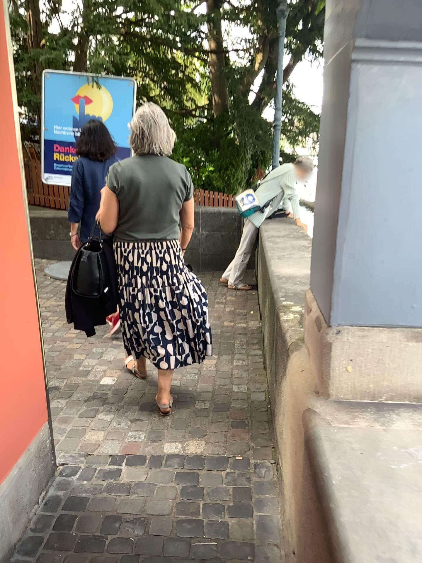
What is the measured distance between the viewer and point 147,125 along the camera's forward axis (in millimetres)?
2367

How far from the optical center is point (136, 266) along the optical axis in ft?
8.08

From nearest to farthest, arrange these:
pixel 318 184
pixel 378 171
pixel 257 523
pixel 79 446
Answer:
1. pixel 378 171
2. pixel 318 184
3. pixel 257 523
4. pixel 79 446

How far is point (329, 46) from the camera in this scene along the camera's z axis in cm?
142

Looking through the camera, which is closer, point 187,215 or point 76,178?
point 187,215

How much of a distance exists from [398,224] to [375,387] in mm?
495

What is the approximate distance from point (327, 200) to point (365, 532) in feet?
3.20

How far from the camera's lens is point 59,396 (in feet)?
9.22

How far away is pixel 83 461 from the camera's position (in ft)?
7.16

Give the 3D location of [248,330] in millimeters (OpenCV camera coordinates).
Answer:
(324, 462, 3973)

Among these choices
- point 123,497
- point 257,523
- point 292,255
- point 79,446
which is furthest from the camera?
point 292,255

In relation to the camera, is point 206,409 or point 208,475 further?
point 206,409

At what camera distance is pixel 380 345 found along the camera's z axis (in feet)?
4.32

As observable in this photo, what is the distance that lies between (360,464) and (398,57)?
0.98 metres

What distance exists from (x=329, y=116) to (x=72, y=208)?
2.60 metres

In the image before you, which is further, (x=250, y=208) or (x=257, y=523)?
(x=250, y=208)

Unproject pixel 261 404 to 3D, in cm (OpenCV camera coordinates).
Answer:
(30, 75, 271)

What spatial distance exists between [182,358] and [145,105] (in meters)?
1.36

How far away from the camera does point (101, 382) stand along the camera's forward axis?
2.98 m

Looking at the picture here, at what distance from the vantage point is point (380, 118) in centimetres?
119

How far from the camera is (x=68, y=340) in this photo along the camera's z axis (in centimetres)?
364

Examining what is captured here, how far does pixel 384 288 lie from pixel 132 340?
1630mm

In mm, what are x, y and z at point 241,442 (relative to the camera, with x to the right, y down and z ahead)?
(159, 837, 2355)
